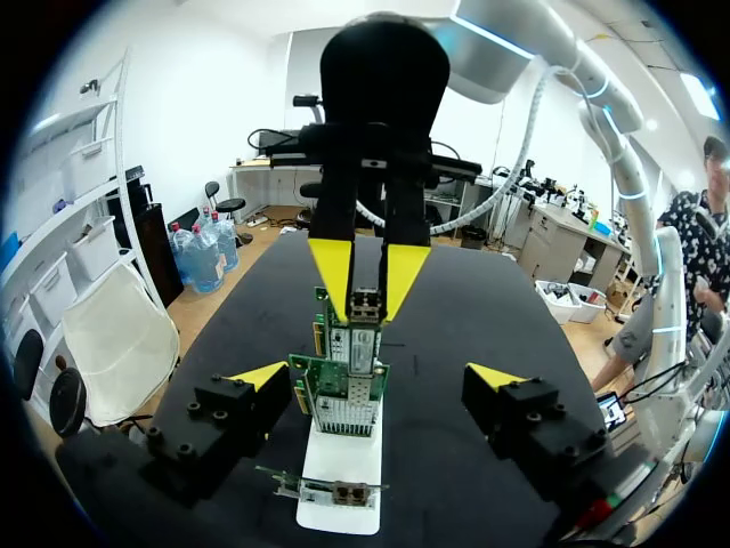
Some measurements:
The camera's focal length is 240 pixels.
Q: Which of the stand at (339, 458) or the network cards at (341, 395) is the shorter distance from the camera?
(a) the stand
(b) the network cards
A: b
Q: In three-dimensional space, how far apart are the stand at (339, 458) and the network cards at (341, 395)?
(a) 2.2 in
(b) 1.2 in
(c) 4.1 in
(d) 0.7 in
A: c
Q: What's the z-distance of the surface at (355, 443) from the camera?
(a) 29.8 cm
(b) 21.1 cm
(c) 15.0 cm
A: b
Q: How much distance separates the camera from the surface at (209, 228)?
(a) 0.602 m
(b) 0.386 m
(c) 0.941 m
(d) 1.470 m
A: d
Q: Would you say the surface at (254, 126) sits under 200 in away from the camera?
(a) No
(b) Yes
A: b
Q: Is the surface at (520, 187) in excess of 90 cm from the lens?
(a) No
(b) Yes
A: b
